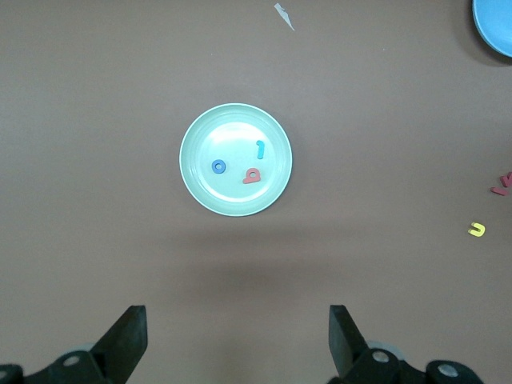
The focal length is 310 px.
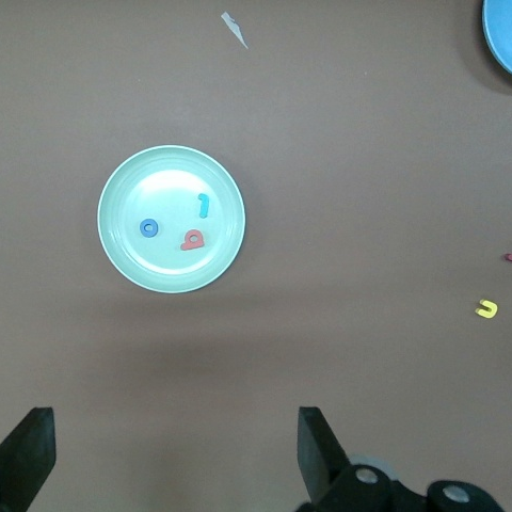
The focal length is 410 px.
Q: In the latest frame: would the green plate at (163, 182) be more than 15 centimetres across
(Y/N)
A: Y
